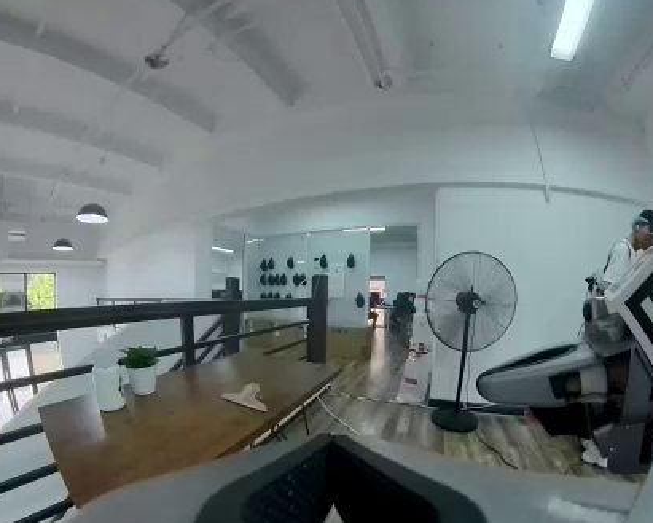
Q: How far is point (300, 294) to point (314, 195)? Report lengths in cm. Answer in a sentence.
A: It's about 243 centimeters.
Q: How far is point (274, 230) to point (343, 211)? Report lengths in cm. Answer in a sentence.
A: It's about 149 centimeters.
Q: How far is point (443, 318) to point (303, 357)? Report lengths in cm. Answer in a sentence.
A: It's about 137 centimeters.
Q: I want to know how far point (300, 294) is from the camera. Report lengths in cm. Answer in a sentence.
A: The depth is 467 centimeters.
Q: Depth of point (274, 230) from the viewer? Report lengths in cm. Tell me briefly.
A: About 495 centimeters from the camera.
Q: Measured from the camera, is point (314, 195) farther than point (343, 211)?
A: no
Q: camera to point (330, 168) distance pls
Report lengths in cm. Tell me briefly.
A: Approximately 266 centimeters.
